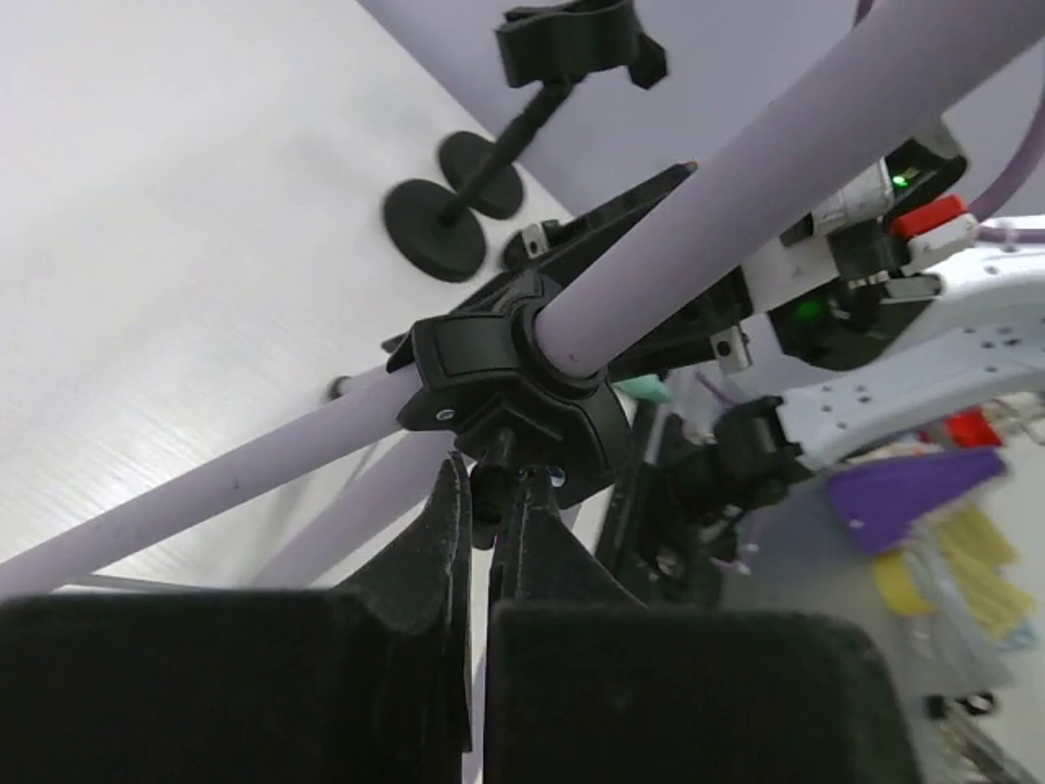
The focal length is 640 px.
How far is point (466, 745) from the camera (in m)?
0.078
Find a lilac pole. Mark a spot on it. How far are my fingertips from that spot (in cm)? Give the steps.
Where the fingertips would meet: pixel (499, 480), depth ≈ 14.9 cm
Lilac pole: pixel (916, 56), depth ≈ 9.9 cm
Ahead = object depth − fingertip depth = 9.9 − 14.9 = -5.0 cm
Right of the fingertips ≈ 6.7 cm
Down from the fingertips ≈ -7.2 cm
Straight-line distance = √(ahead² + right² + down²) = √((-5.0)² + 6.7² + (-7.2)²) = 11.0 cm
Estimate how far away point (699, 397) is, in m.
0.781
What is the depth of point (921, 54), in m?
0.098
